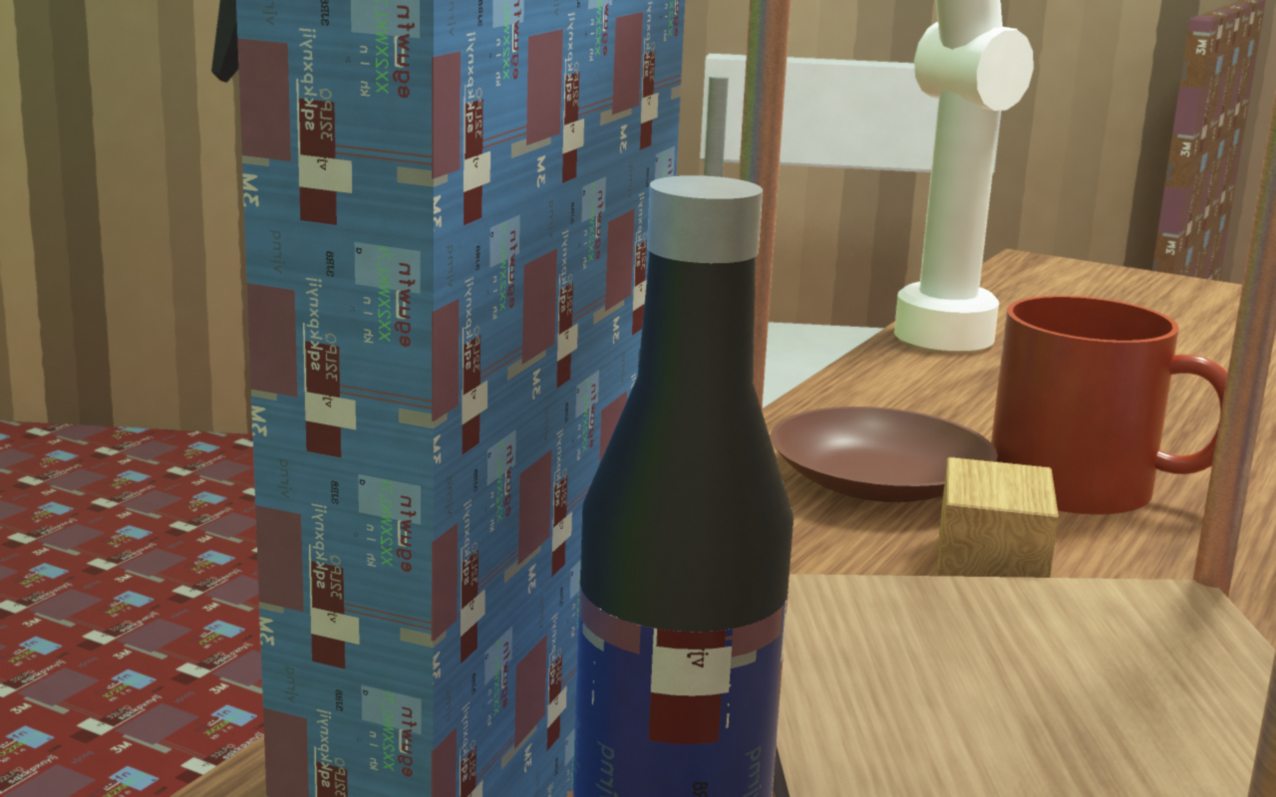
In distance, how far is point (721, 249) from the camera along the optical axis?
1.376ft

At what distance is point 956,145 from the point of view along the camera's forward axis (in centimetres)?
105.4

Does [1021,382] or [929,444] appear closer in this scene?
[1021,382]

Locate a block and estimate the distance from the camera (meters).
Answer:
[997, 520], 0.722 meters

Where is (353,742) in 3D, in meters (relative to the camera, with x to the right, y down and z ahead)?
(-0.081, 0.099, 0.463)

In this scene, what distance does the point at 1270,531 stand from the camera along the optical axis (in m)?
0.82

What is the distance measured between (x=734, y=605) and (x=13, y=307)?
2946 mm

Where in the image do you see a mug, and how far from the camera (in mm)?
(1093, 398), 811 mm

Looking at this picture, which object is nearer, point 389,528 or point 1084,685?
point 389,528

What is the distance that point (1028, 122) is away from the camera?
2909 mm

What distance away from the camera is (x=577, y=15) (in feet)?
1.54

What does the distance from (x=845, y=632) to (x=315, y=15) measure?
1.178ft

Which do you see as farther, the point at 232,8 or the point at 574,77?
the point at 232,8

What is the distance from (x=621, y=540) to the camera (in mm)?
436

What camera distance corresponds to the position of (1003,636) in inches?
25.93

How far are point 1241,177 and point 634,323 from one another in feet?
8.65

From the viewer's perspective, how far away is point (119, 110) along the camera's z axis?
2974 millimetres

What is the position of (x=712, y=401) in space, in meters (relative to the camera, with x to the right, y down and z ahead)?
(0.020, 0.001, 0.431)

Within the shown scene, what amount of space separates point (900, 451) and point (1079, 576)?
0.16m
